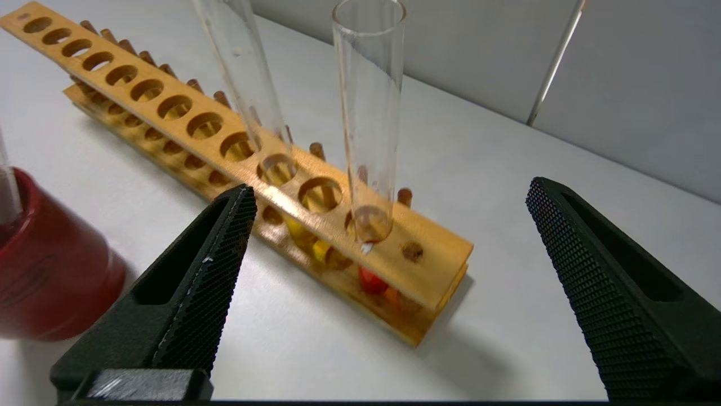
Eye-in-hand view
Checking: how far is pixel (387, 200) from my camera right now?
15cm
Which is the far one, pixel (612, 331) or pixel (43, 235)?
pixel (43, 235)
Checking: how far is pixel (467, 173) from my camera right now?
30cm
